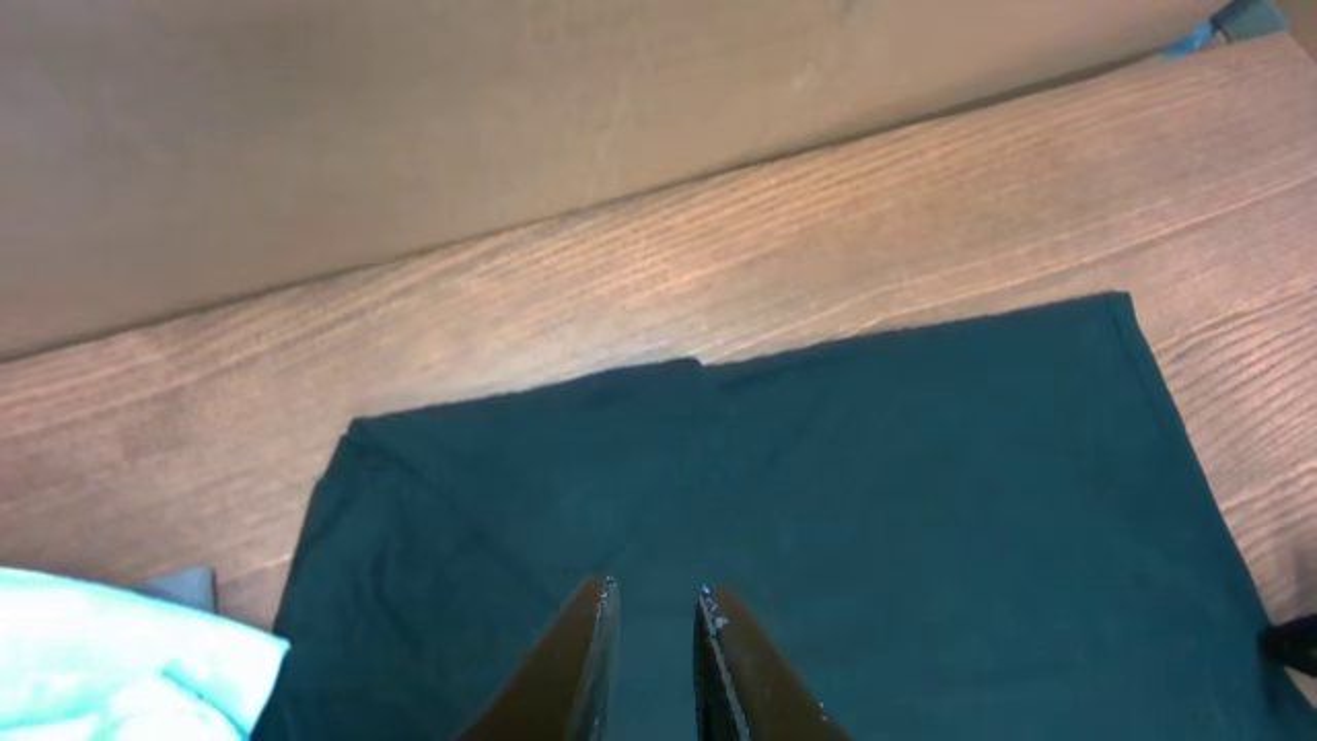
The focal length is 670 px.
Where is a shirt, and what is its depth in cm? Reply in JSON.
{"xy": [824, 515], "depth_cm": 43.2}
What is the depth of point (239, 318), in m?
0.411
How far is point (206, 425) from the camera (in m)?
0.385
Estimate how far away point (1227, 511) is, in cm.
49.2
